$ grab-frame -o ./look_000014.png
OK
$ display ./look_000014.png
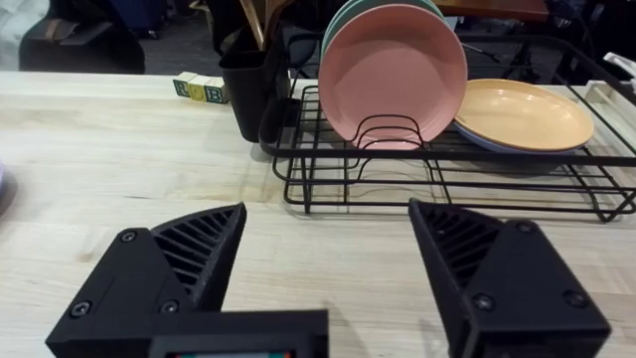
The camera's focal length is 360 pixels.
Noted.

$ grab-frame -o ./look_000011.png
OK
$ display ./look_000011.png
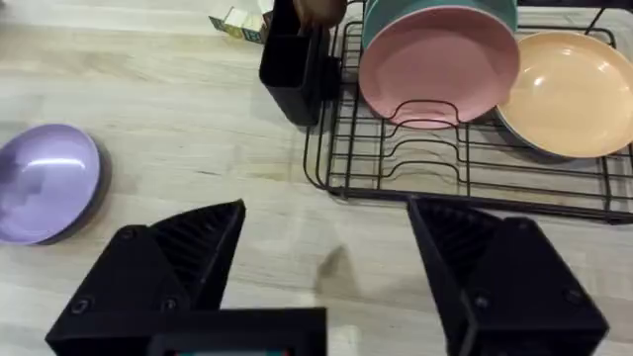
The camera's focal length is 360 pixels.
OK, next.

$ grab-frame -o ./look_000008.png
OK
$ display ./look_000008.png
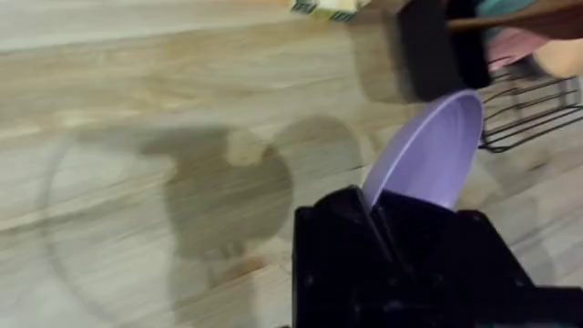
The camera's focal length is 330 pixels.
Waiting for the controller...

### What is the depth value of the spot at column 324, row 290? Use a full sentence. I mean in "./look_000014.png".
The camera sees the spot at column 324, row 290 at a depth of 0.322m.

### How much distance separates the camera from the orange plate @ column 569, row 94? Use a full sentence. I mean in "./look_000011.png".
The distance between the lens and the orange plate @ column 569, row 94 is 0.463m.

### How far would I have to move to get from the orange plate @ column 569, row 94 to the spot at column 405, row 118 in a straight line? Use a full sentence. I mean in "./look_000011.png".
The real-world distance between the orange plate @ column 569, row 94 and the spot at column 405, row 118 is approximately 0.208m.

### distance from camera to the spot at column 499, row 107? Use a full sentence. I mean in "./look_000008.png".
Relative to the camera, the spot at column 499, row 107 sits at a depth of 0.618m.

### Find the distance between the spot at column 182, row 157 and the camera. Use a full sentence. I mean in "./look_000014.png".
Relative to the camera, the spot at column 182, row 157 sits at a depth of 0.474m.

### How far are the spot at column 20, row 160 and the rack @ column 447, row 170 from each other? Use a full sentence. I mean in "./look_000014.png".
The Euclidean distance from the spot at column 20, row 160 to the rack @ column 447, row 170 measures 0.547m.

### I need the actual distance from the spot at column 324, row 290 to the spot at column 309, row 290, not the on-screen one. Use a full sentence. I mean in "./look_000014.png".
Between the spot at column 324, row 290 and the spot at column 309, row 290, the distance is 0.013m.

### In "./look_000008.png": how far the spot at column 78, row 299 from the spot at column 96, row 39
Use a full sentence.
The Euclidean distance from the spot at column 78, row 299 to the spot at column 96, row 39 measures 0.295m.

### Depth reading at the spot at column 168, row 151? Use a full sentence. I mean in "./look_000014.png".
The spot at column 168, row 151 has a depth from the camera of 0.484m.

